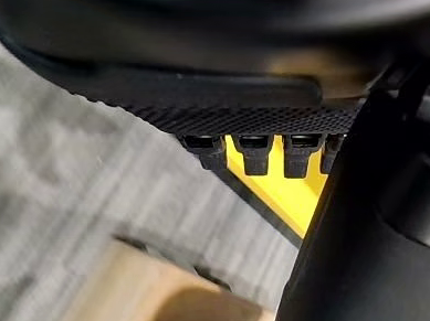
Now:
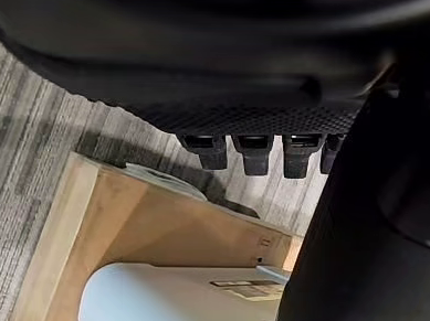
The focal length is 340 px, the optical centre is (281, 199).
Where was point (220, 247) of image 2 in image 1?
[214, 316]
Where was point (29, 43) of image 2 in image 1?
on the gripper
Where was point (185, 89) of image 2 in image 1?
on the gripper
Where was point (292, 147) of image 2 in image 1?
on the gripper
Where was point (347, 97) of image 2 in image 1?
on the gripper
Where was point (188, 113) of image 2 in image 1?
on the gripper
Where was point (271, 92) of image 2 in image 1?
on the gripper
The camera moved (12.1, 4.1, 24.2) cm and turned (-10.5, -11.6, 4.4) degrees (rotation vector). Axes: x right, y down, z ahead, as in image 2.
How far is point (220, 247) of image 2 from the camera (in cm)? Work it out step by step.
Match in image 1: (214, 316)
Lens distortion: small
Without the rotation = (214, 316) rotated by (10.5, 11.6, -4.4) degrees = (291, 250)
Shift in x = 291 − 220 = 71 px
Pixels from centre = 291 − 281 = 10 px
Depth = (focal length × move right − pixels from centre × move ahead) ÷ shift = (340 × 12.1 − 10 × 24.2) ÷ 71 = (4114 − 242) ÷ 71 = 3872 ÷ 71 = 54.5 cm
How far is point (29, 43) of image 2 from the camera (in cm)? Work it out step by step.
Match in image 1: it moves with the camera, so can't triangulate
Depth ≈ 5.5 cm
